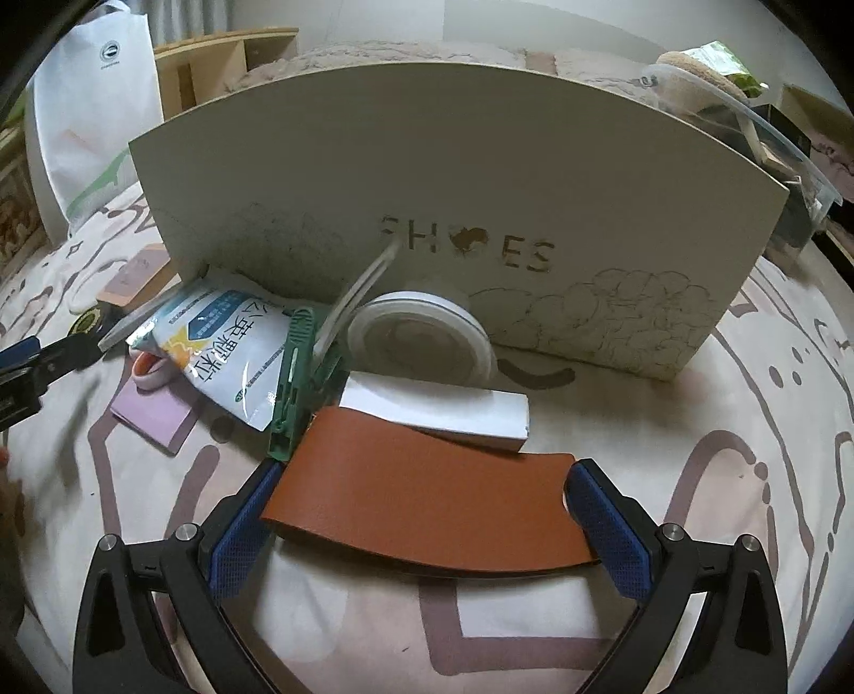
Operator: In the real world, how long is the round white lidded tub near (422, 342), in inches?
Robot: About 1.9 in, I think.
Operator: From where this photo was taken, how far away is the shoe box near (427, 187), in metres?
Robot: 0.099 m from the camera.
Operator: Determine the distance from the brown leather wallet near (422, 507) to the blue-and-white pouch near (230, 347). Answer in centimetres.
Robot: It comes to 9.4 cm.
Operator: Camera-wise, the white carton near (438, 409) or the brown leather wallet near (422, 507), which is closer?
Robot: The brown leather wallet is closer to the camera.
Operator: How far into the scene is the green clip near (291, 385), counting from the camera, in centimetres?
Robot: Roughly 10.3 cm.
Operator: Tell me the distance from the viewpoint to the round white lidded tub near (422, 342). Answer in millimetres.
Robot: The camera is 109 mm from the round white lidded tub near (422, 342).
